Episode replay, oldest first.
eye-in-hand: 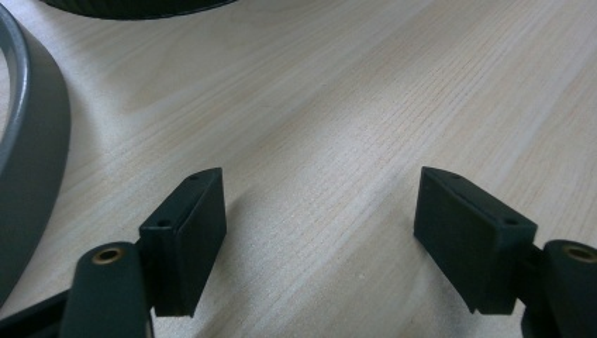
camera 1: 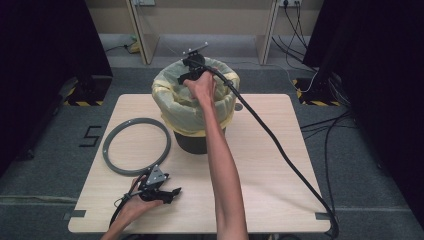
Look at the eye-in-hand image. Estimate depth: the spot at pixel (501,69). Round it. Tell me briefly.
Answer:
Estimated at 15 cm.
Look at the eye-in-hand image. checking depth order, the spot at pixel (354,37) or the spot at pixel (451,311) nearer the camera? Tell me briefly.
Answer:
That would be the spot at pixel (451,311).
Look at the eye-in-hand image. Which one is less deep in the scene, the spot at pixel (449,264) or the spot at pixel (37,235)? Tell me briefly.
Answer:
Looks like the spot at pixel (449,264).
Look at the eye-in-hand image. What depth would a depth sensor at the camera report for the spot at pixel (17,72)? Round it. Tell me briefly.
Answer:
Close to 12 cm.
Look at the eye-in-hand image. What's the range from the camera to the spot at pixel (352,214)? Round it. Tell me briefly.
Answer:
Somewhere near 11 cm.
